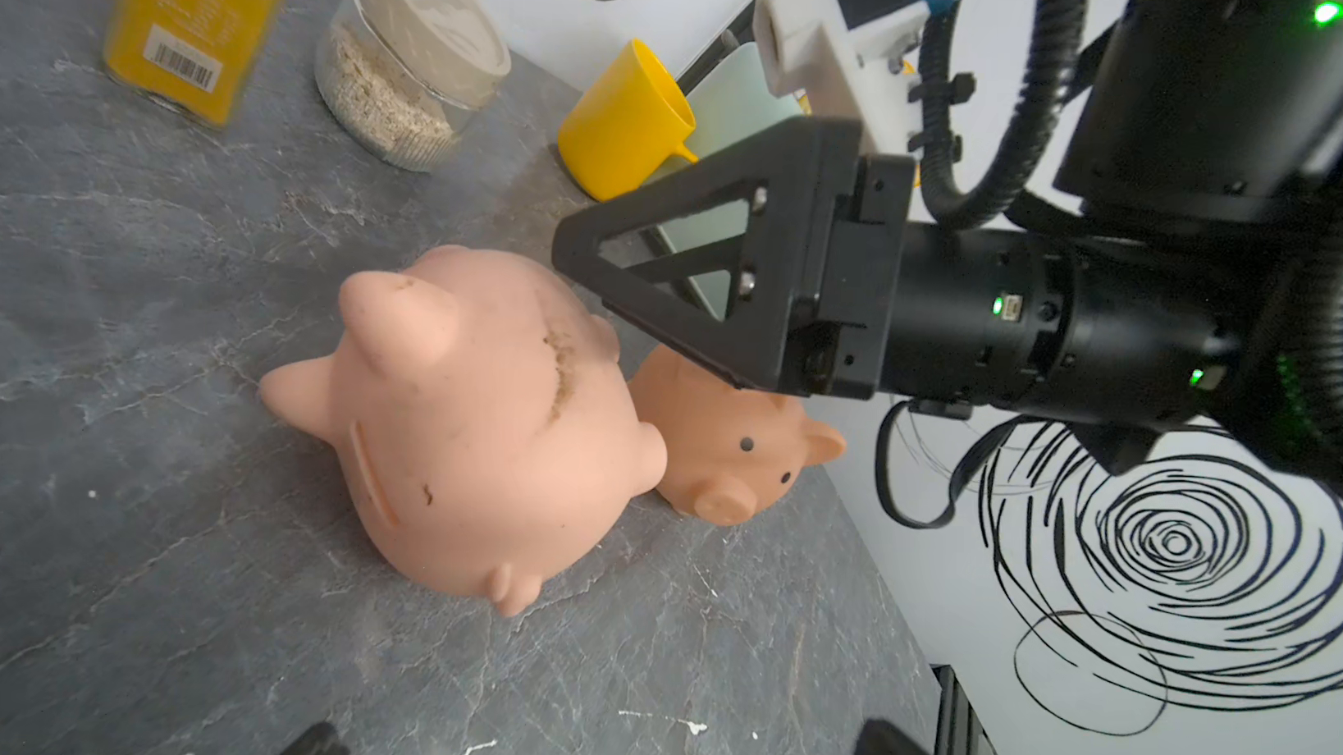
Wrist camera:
* **the peach-tan piggy bank at pixel (469, 399) span across:** 10.0cm
* **the peach-tan piggy bank at pixel (469, 399) depth (from camera):** 15.1cm
